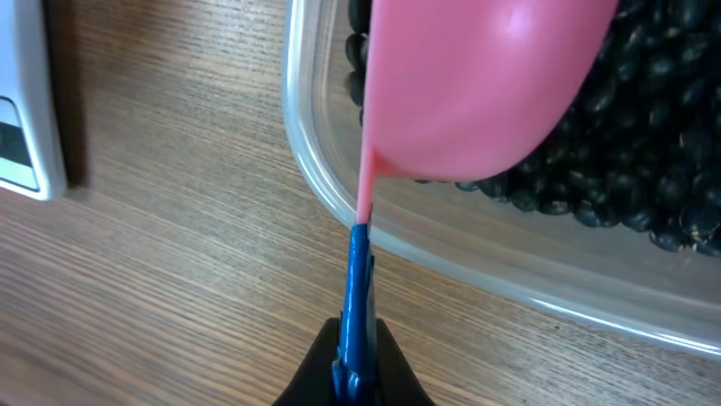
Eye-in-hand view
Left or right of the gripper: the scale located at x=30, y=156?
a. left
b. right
a

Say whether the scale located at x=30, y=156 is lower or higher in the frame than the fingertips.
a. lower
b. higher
b

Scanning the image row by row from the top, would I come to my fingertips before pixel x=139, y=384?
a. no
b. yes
b

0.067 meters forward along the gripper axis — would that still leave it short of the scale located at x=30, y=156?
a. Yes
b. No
a

